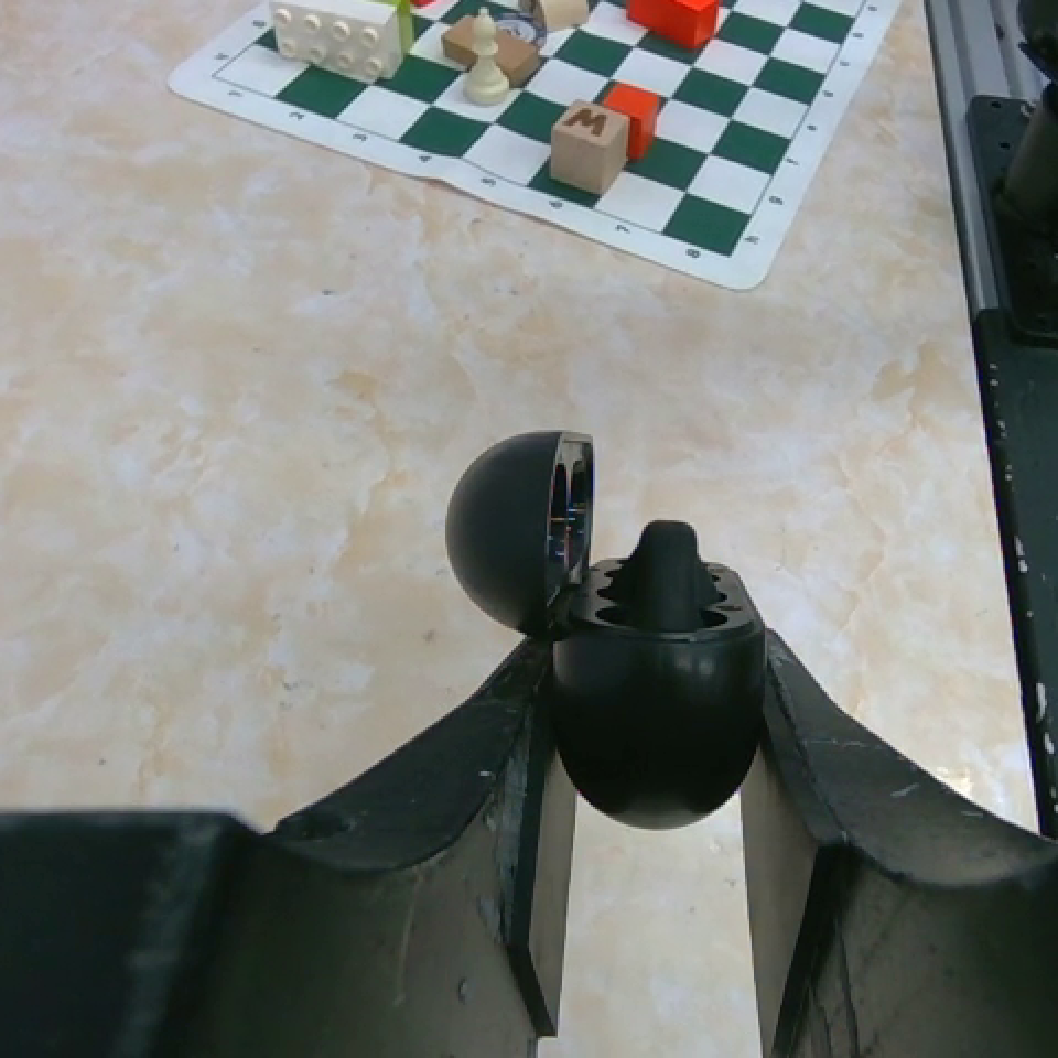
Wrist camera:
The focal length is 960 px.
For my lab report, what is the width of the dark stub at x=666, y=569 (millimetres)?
Approximately 12 millimetres.
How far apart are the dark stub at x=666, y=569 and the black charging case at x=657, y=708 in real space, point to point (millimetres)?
Approximately 17 millimetres.
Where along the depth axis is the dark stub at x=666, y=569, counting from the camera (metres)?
Approximately 0.109 metres.
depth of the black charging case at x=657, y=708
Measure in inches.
Approximately 3.9 inches.
